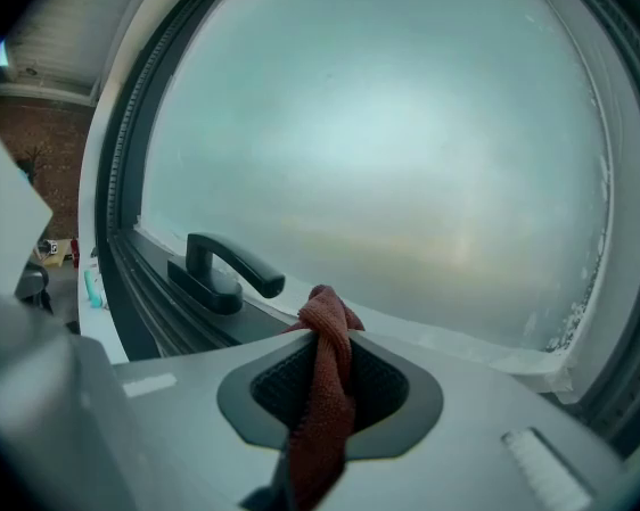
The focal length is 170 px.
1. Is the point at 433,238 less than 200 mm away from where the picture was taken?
yep
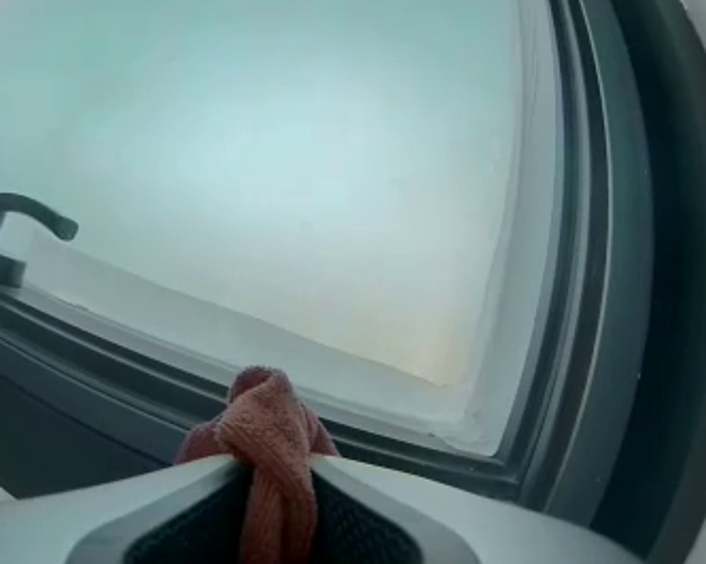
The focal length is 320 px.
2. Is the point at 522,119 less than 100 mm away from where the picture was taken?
nope
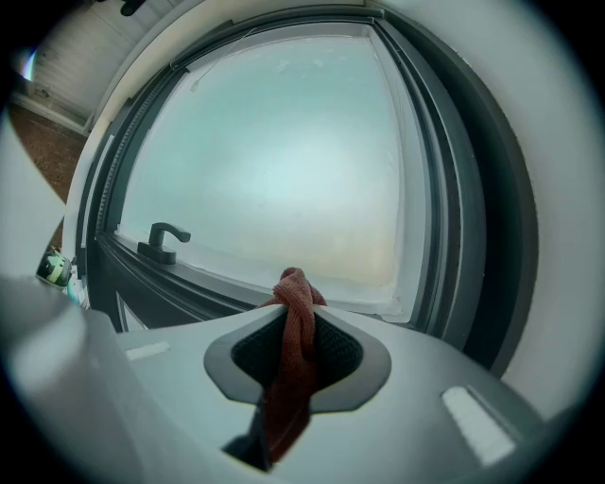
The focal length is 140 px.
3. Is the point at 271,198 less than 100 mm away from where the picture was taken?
nope
